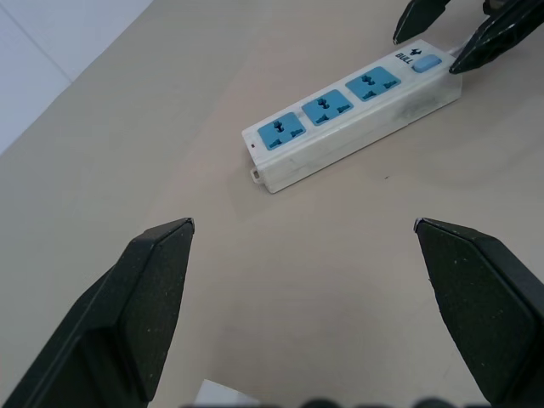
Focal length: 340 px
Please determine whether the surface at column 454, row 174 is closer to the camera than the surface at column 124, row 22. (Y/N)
Y
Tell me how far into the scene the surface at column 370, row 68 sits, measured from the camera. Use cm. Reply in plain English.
The depth is 27.6 centimetres.
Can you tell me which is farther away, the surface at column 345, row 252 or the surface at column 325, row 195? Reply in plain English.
It would be the surface at column 325, row 195.
